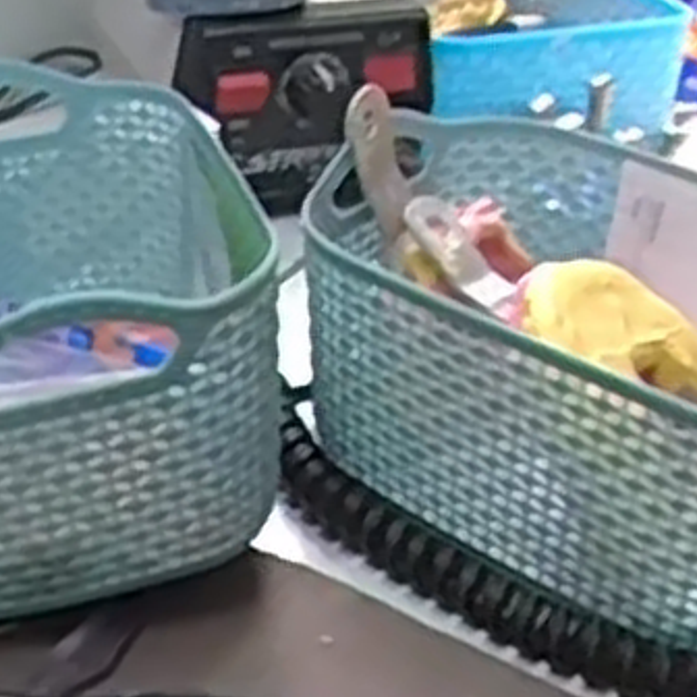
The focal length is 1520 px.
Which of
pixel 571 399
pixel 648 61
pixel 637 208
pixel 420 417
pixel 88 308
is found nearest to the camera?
pixel 88 308

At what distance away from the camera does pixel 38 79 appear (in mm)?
467

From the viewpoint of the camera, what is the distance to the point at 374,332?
409mm

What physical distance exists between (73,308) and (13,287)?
17.5cm

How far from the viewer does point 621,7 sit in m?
0.709

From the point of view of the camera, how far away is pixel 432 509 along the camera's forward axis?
42.4cm

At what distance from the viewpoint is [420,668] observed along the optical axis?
0.391m

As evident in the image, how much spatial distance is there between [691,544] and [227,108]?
26.3 cm

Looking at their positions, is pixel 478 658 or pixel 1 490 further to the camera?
pixel 478 658

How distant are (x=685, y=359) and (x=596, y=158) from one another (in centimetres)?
8.4

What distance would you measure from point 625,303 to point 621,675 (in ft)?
0.327

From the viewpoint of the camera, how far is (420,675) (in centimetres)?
38.8

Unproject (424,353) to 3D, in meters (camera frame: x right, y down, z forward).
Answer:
(0.020, 0.001, 0.399)

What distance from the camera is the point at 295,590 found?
40.8cm

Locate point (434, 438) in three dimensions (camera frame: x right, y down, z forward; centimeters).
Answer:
(2.3, 2.4, 41.1)

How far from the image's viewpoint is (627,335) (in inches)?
16.40

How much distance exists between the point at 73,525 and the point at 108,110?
0.547ft

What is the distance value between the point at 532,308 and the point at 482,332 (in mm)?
32

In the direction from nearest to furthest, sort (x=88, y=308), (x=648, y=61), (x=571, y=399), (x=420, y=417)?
(x=88, y=308)
(x=571, y=399)
(x=420, y=417)
(x=648, y=61)

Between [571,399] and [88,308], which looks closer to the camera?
[88,308]

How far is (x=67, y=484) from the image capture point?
0.356 m

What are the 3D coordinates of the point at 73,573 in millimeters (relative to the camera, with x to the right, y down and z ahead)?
(-67, 55, 370)
